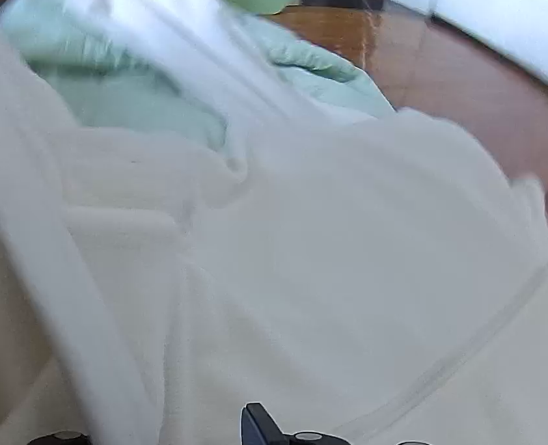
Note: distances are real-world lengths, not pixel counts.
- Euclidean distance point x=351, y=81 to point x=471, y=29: 1200 mm
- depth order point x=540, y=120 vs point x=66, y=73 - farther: point x=540, y=120
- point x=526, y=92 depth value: 1280 mm
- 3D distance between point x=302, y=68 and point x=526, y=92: 981 mm
